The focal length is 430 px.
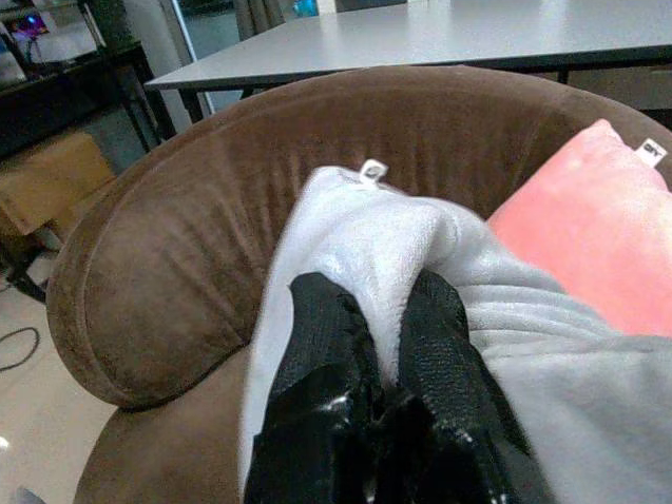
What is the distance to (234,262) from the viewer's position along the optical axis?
2.246 ft

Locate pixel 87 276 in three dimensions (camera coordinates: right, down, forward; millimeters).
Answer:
(-343, 34, 591)

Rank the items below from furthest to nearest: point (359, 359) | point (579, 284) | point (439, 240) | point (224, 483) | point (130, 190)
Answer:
point (130, 190), point (224, 483), point (579, 284), point (439, 240), point (359, 359)

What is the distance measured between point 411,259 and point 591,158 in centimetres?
40.0

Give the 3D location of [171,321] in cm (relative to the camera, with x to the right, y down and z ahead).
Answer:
(-24.8, 10.5, 64.7)

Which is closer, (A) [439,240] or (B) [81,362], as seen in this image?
(A) [439,240]

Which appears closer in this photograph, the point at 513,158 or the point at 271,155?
the point at 513,158

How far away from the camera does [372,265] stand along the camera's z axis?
7.6 centimetres

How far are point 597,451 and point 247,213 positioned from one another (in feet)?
2.102

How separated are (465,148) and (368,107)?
0.518ft

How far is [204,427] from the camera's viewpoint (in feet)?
1.989

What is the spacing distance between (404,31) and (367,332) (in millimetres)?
986

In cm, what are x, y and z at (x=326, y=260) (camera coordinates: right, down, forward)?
(-0.2, 0.2, 8.2)

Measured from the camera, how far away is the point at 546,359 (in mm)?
80

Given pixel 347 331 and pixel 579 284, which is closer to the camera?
pixel 347 331

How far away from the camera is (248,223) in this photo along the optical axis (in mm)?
677

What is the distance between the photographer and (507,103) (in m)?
0.550

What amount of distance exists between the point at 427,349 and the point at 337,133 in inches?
23.98

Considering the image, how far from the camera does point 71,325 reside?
58.7cm

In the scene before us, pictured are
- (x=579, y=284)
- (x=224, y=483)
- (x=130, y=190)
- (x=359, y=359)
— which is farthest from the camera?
(x=130, y=190)

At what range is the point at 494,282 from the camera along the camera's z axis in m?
0.116

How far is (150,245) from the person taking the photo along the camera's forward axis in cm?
62.7

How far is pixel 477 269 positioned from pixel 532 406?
0.147 feet
